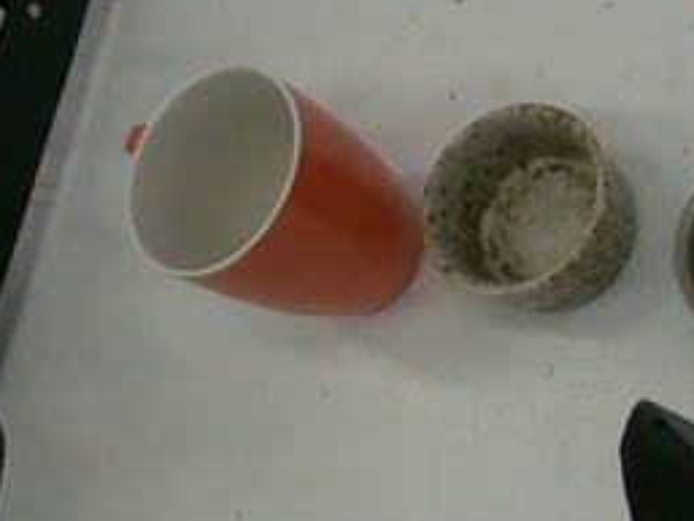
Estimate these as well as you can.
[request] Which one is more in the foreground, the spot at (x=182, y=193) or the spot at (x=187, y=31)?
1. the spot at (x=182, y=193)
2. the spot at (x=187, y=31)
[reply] 1
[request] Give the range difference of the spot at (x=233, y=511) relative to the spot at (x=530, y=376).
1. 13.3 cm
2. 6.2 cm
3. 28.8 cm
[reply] 2
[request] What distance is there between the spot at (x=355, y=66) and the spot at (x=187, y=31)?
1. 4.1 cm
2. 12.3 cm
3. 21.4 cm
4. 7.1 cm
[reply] 2
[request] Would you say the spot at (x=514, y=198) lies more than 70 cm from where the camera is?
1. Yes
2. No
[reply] 2
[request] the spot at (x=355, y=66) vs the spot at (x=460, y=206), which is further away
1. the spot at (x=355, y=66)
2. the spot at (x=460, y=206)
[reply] 1
